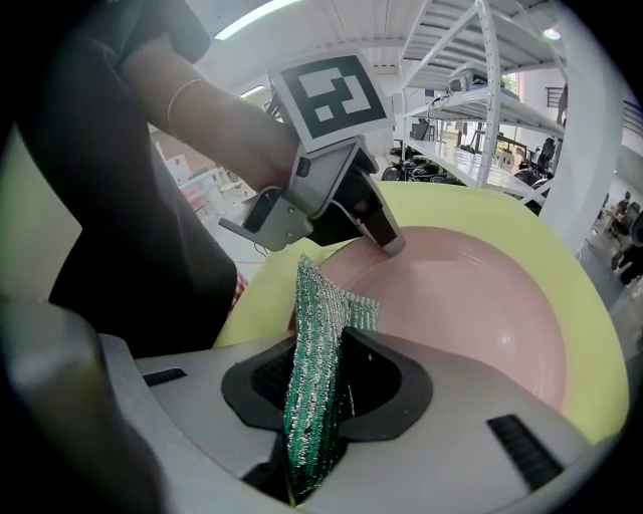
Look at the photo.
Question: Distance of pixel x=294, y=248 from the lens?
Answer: 218 mm

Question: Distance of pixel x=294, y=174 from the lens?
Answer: 86 mm

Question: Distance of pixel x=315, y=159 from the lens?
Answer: 83 mm

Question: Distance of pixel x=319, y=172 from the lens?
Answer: 87 mm

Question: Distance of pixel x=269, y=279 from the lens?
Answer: 181 mm

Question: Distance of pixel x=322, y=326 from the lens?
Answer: 88 mm

